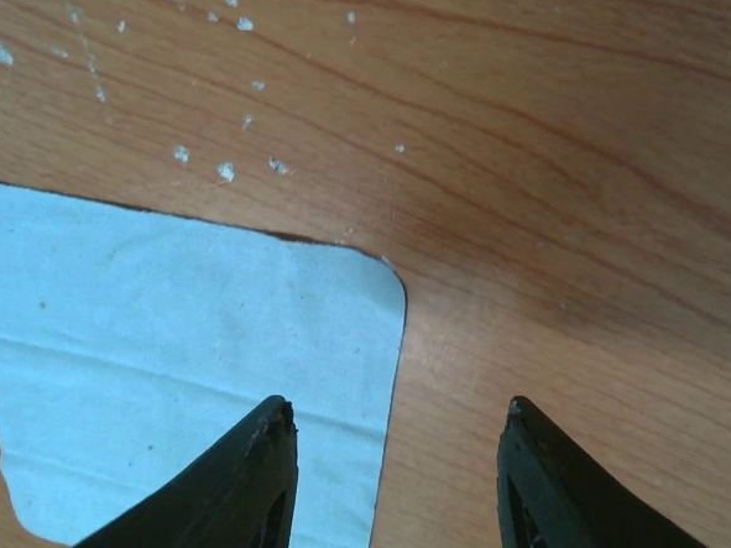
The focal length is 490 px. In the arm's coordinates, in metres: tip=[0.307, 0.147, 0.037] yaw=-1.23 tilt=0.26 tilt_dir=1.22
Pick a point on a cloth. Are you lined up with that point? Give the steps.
Cloth: at (146, 325)
Where the gripper would land: (420, 341)
Offset right in the image ≈ -0.080 m
Offset up in the image ≈ -0.004 m
Image right, in the arm's axes = (cos(yaw), sin(yaw)) = (cos(-1.23), sin(-1.23)) = (0.334, -0.942)
Image up, in the arm's axes = (-sin(yaw), cos(yaw)) = (0.942, 0.334)
Move = offset right * image right + offset up * image up = -0.080 * (0.334, -0.942) + (-0.004) * (0.942, 0.334) = (-0.030, 0.074) m
Target = tip + move = (0.307, 0.147) + (-0.030, 0.074) = (0.277, 0.221) m
Distance to move = sqrt((-0.030)^2 + 0.074^2) = 0.080 m
Lined up (within 0.02 m)? 0.080 >= 0.02, so no
